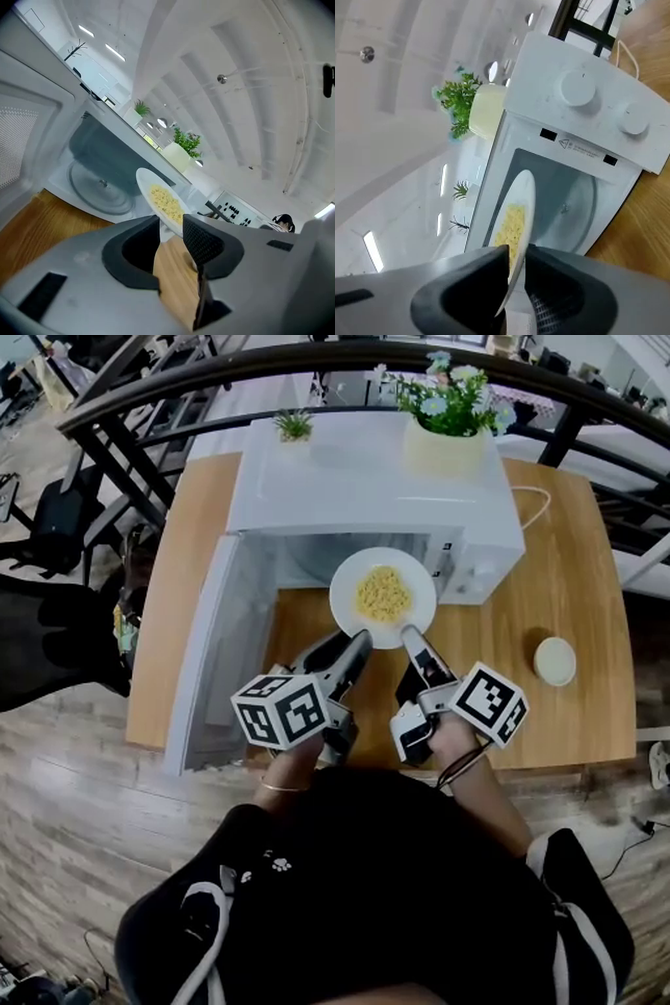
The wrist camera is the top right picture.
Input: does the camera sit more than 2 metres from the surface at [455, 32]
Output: yes
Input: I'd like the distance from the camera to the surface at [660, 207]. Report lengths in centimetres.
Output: 15.4 centimetres
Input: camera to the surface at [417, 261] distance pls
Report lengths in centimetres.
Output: 463.7 centimetres
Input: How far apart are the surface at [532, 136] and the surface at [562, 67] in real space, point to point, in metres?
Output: 0.094 metres
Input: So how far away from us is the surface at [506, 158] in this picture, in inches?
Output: 8.7 inches
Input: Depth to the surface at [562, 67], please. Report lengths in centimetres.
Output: 13.9 centimetres
